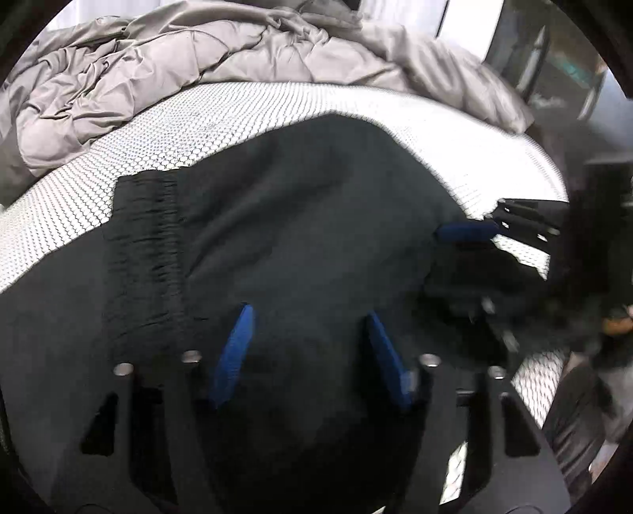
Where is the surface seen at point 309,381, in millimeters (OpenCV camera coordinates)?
(-1, 63, 112)

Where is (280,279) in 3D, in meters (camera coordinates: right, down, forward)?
(-0.018, 0.014, 0.142)

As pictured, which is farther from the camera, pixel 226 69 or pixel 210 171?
pixel 226 69

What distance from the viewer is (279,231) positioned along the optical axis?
15.9 cm

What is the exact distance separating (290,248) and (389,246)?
69 mm

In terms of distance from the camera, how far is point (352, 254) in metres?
0.158

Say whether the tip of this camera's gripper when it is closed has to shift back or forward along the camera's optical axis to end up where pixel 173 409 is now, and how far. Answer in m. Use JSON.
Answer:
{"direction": "back", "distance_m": 0.079}

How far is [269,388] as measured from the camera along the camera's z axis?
10.7 cm

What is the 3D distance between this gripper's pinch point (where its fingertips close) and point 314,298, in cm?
1.4

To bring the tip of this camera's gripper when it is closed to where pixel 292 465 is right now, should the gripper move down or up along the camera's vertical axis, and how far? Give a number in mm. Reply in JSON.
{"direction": "down", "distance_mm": 64}

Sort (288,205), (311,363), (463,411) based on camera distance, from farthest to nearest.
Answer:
(288,205) > (311,363) > (463,411)

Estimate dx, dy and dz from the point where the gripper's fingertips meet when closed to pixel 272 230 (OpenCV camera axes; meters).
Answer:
(-0.025, -0.051, 0.028)

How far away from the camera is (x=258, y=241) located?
153mm

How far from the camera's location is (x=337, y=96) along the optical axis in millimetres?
432

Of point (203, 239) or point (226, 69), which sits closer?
point (203, 239)

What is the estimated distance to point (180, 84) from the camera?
0.372 metres

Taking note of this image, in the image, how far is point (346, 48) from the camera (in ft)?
1.424

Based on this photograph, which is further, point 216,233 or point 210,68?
point 210,68

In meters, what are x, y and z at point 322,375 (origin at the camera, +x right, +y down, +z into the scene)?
(0.006, 0.061, 0.114)

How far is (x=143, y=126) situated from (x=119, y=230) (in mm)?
328

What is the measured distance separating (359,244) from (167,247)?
0.128m

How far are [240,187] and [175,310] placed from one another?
98mm

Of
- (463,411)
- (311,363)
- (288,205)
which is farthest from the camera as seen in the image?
(288,205)

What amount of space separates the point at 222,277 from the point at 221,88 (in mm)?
464

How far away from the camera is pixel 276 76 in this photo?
16.71 inches

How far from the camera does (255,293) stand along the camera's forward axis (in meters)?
0.136
